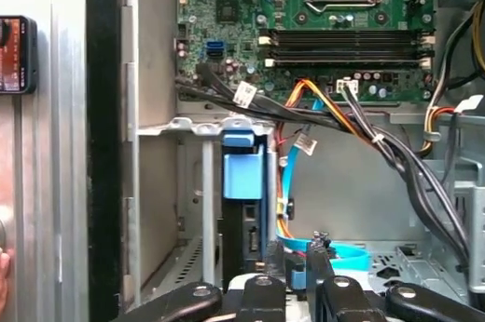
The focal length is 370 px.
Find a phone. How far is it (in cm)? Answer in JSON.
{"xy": [2, 56], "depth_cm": 36.5}
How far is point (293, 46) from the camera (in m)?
0.343
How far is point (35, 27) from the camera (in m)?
0.372
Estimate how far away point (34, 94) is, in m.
0.377
